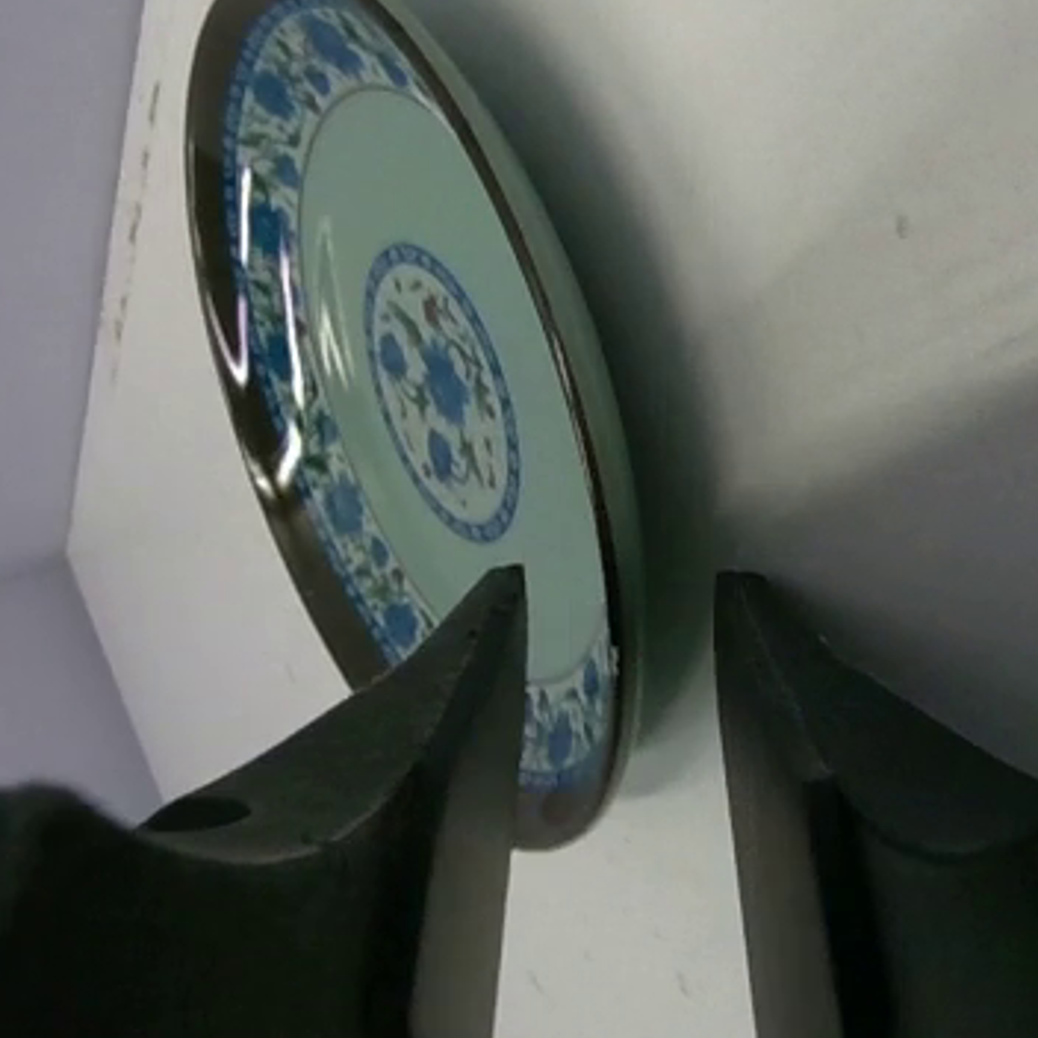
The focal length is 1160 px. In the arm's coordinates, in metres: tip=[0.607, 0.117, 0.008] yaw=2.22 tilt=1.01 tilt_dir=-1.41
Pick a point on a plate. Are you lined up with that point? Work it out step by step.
Plate: pixel (405, 343)
Going straight down, the gripper lands at: (618, 605)
Offset right in the picture ~ -0.077 m
Offset up in the picture ~ 0.011 m
Picture right, in the arm's axes = (cos(yaw), sin(yaw)) = (cos(2.22), sin(2.22)) = (-0.605, 0.797)
Picture up, in the arm's axes = (-sin(yaw), cos(yaw)) = (-0.797, -0.605)
Move = offset right * picture right + offset up * picture up = -0.077 * (-0.605, 0.797) + 0.011 * (-0.797, -0.605) = (0.038, -0.068) m
Target = tip + move = (0.607, 0.117) + (0.038, -0.068) = (0.645, 0.049) m
Length of the move = sqrt(0.038**2 + (-0.068)**2) = 0.078 m
Lined up (within 0.02 m)? 0.078 >= 0.02, so no
